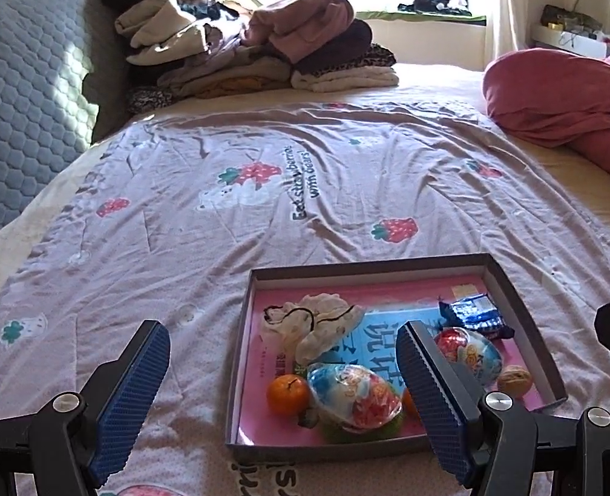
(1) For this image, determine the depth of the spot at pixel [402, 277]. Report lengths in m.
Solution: 0.444 m
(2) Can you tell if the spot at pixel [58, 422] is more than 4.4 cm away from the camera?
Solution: Yes
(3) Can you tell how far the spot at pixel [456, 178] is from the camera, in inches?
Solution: 24.9 in
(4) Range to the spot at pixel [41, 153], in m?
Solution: 0.745 m
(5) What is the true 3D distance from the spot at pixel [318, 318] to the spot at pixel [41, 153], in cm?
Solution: 83.2 cm
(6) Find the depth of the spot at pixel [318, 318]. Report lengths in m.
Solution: 0.354 m
